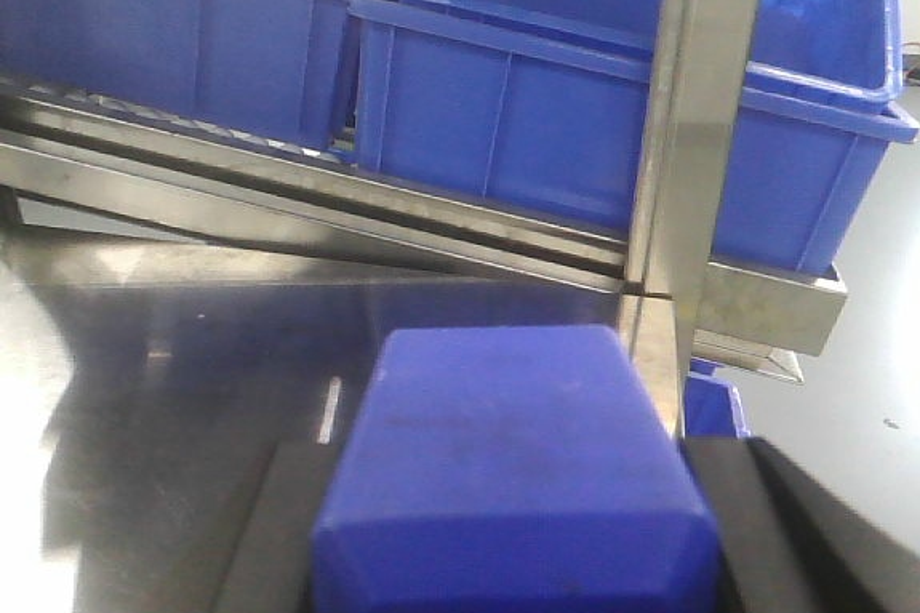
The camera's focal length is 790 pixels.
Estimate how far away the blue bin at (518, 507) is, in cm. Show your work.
Real span ≈ 3.9 cm
Edge pixels: (324, 507), (706, 507)
Apparent span = 706 - 324 = 382 px
Distance = focal length · real span / apparent span = 790 · 3.9 / 382 = 8.1 cm
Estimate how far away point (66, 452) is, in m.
0.461
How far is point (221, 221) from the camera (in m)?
0.712
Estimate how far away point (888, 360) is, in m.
2.268
